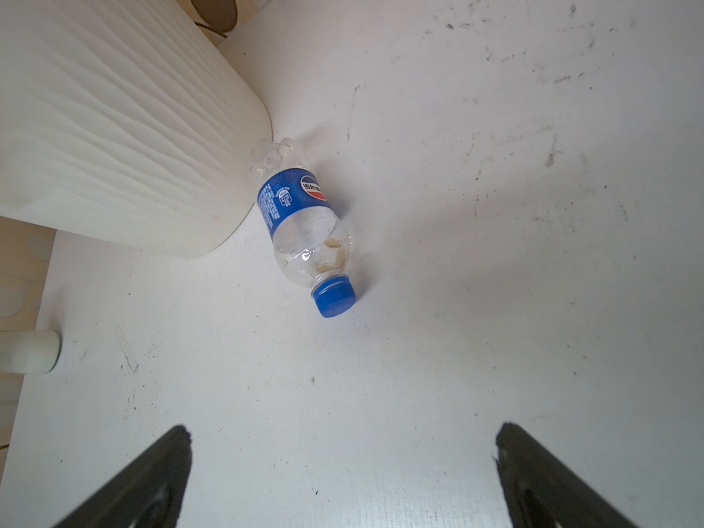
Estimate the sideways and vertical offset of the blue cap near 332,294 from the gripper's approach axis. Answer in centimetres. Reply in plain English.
Aligning the claw with the blue cap near 332,294 in the gripper frame takes 0.8 centimetres to the left and 2.9 centimetres down.
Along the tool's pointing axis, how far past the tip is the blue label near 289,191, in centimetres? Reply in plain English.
Projected onto the approach axis, the distance from the fingertips to the blue label near 289,191 comes to 18.0 centimetres.
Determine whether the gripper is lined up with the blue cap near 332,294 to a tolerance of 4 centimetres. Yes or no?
yes
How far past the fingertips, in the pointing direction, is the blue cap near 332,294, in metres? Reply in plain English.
Only counting the approach direction, the blue cap near 332,294 is forward of the fingertip plane by 0.132 metres.
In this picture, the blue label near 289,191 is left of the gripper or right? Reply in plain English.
Measured against the claw, the blue label near 289,191 lies left.
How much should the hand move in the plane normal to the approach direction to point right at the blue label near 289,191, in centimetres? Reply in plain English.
The sideways and vertical offset from the gripper's axis to the blue label near 289,191 is 4.3 centimetres to the left and 3.1 centimetres up.
